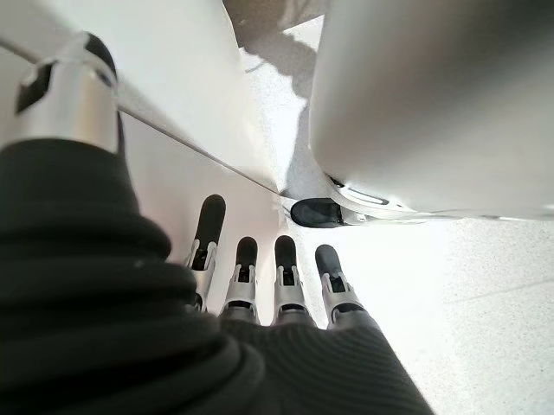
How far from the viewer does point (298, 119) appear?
0.644 m

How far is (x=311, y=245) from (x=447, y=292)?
27.3 centimetres

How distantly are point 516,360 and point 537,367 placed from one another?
0.117 feet

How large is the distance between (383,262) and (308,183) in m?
0.228

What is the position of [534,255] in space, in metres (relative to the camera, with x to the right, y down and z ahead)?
(0.517, 0.120, 0.523)

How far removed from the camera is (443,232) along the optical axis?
559 millimetres

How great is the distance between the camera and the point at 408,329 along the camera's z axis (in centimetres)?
56.3

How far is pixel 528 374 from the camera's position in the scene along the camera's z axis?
1.677 feet

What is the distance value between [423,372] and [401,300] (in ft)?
0.464

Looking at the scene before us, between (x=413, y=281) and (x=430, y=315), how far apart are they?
2.75 inches

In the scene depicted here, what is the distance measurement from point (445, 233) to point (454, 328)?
184 mm

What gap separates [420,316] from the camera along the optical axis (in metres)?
0.559

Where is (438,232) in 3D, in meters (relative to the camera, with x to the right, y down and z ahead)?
(0.363, 0.082, 0.561)

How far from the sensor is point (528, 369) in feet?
1.680

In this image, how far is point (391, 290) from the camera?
0.573m

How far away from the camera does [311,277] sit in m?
0.608

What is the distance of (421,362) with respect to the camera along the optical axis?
1.825ft

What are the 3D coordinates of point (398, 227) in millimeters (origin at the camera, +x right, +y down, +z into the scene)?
(293, 76, 576)
